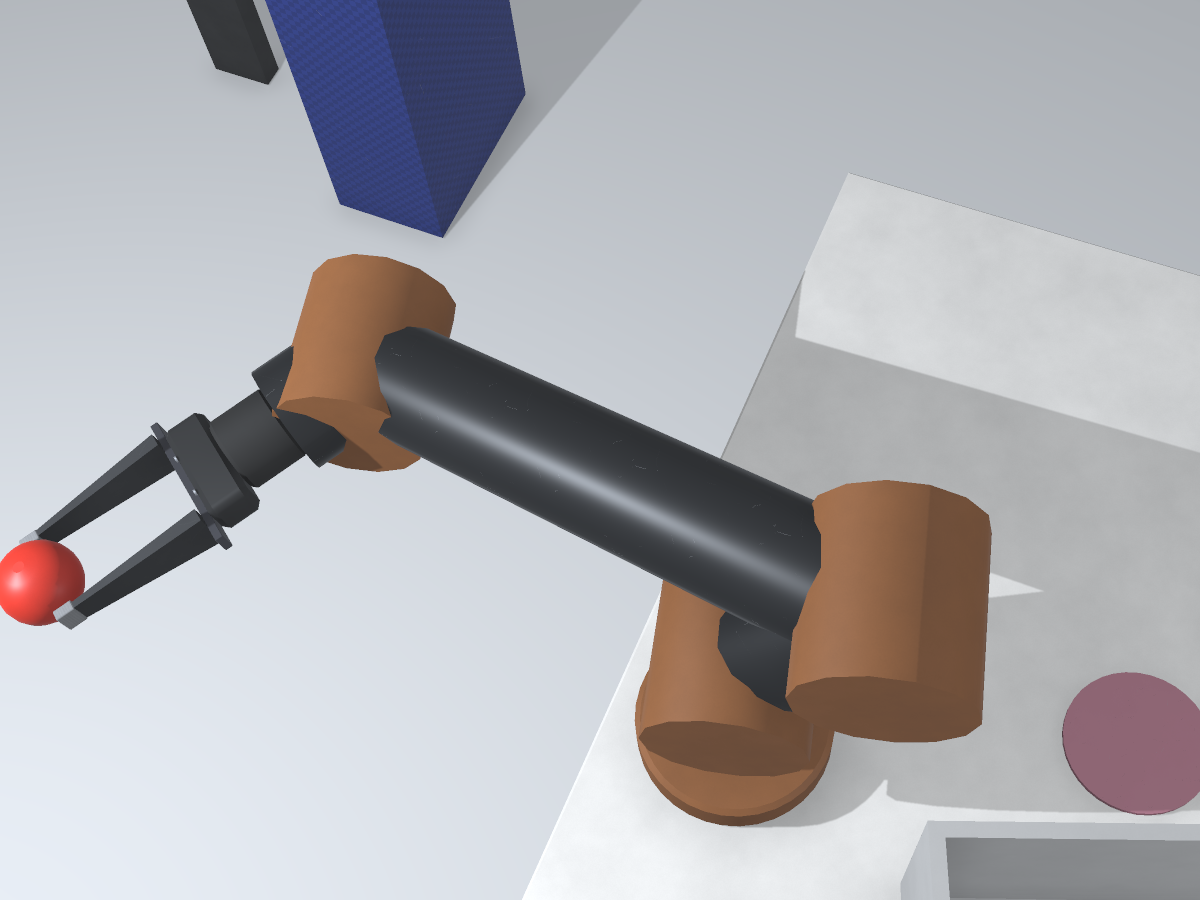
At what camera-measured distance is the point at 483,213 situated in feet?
7.336

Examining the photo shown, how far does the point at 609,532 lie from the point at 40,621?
1.369 feet

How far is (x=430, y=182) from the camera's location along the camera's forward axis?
2113mm

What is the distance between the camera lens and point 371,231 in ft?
7.336

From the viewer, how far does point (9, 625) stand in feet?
6.516

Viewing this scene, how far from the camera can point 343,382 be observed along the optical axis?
105.1cm

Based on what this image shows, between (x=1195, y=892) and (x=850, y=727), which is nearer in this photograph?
(x=850, y=727)

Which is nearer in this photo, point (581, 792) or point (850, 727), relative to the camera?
point (850, 727)

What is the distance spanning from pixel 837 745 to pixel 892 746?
0.129 feet

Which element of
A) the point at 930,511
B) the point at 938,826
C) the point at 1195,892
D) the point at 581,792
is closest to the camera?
the point at 930,511

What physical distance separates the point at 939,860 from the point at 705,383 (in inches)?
47.65

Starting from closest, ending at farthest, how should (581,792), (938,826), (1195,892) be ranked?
(938,826)
(1195,892)
(581,792)

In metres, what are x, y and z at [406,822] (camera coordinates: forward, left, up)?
(1.828, 0.228, -0.439)

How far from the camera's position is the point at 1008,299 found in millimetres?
1289

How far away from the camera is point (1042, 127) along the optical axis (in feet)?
7.327

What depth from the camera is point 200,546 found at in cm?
109.1

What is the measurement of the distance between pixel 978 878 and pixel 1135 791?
156 millimetres

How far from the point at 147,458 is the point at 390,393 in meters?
0.197

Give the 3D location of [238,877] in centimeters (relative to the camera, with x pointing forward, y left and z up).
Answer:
(181.2, 42.2, -50.0)

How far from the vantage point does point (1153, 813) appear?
108.0cm

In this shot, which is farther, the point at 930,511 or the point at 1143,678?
the point at 1143,678

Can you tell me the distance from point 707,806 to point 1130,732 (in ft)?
1.016

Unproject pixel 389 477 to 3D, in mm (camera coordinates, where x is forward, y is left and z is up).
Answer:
(2045, 278, -36)
